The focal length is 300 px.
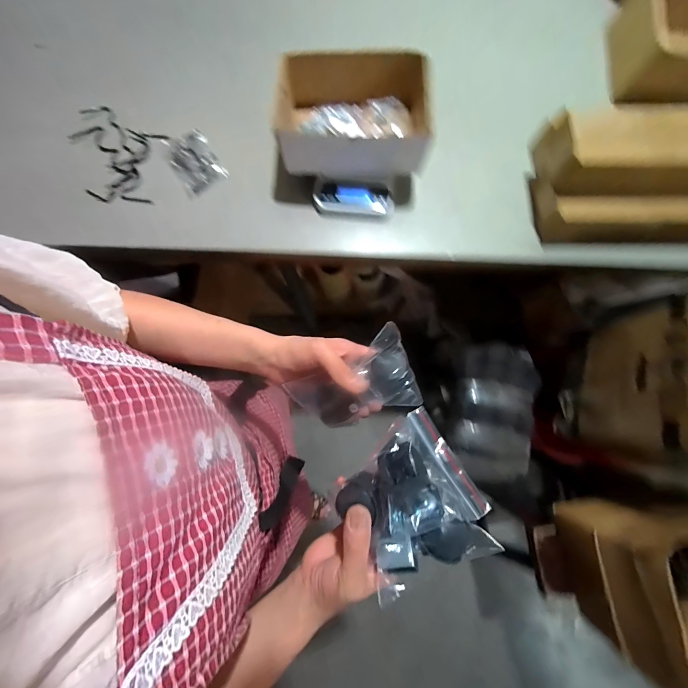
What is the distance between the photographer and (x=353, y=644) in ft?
4.398

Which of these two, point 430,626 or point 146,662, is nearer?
point 146,662

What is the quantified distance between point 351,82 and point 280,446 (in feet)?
2.282

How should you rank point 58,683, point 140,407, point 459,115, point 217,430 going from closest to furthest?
point 58,683
point 140,407
point 217,430
point 459,115

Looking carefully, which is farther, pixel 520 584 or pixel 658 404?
pixel 520 584

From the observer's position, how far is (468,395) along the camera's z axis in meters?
0.770

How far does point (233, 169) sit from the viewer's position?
582mm

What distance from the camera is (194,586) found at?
19.6 centimetres

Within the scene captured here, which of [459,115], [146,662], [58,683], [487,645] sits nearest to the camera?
[58,683]

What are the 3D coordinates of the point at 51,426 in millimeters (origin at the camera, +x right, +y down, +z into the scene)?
(-161, 45, 163)

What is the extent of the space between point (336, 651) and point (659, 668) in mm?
1316

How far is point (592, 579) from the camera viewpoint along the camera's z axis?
66.7 centimetres

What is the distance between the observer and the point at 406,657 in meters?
1.236

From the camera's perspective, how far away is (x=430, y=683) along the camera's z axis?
1164 millimetres

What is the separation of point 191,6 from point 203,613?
129.8 centimetres

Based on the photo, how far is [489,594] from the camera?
1200 millimetres

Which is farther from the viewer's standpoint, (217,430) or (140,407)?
(217,430)

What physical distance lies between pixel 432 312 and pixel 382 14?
873 mm

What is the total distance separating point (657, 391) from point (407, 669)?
4.645ft

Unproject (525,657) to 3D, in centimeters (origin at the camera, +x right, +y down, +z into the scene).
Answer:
(64.3, 111.2, 105.6)

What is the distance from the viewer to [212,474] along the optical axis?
250mm

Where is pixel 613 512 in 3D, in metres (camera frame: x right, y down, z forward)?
(0.591, 0.369, 0.652)

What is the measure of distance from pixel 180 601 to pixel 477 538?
230mm
